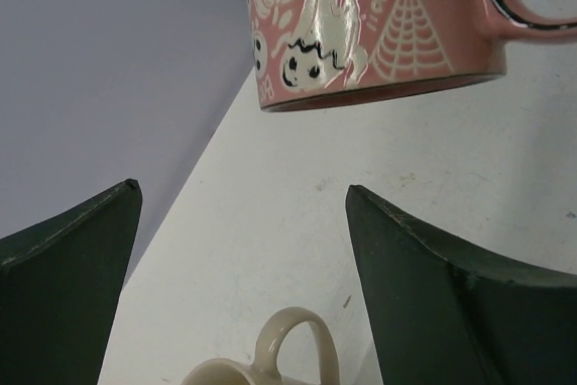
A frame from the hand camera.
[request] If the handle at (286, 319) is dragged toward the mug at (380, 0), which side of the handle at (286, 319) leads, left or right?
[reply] right
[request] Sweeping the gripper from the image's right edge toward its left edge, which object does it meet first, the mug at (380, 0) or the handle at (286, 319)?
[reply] the mug
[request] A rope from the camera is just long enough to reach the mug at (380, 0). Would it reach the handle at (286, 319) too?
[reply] no
